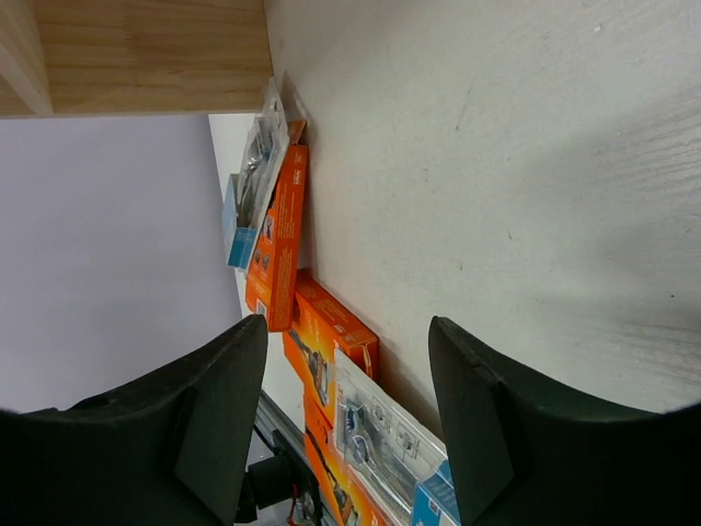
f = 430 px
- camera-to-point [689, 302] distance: 4.9 in
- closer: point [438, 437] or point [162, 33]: Point [438, 437]
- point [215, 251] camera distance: 34.6 in
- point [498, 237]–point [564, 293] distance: 1.5 in
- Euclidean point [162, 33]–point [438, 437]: 16.5 in
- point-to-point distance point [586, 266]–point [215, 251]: 31.8 in
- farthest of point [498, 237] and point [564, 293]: Point [498, 237]
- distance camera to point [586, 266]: 6.1 in
